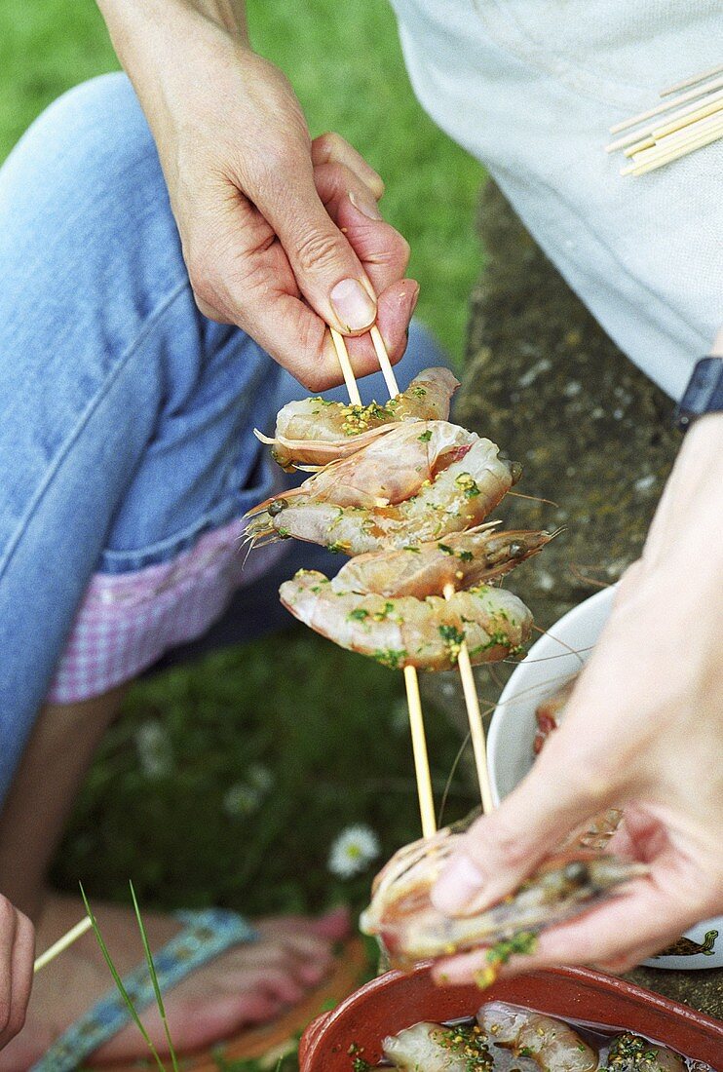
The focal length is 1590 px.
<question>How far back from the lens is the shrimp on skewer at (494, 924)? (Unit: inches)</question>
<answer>In this image, the depth of the shrimp on skewer at (494, 924) is roughly 18.9 inches.</answer>
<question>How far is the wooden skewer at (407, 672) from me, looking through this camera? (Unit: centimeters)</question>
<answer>The wooden skewer at (407, 672) lies at roughly 54.4 centimeters from the camera.</answer>
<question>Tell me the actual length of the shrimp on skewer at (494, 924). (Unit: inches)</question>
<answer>The real-world length of the shrimp on skewer at (494, 924) comes to approximately 3.5 inches.</answer>
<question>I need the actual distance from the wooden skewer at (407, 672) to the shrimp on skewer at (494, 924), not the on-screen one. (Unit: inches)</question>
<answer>The segment joining the wooden skewer at (407, 672) and the shrimp on skewer at (494, 924) has a length of 3.9 inches.</answer>
